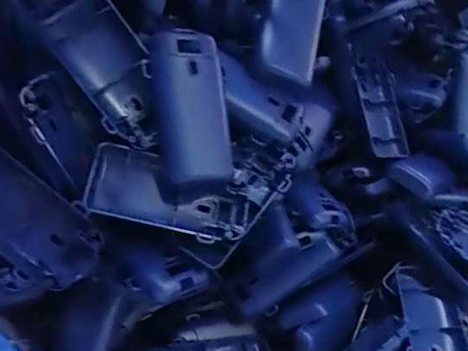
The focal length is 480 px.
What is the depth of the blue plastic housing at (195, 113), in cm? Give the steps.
Endpoints: (176, 28), (197, 195)
True size ≈ 10.5 cm
Size in pixels = √((197 - 176)² + (195 - 28)²) = 168 px
Distance = focal length · true size / size in pixels = 480 · 10.5 / 168 = 30.0 cm
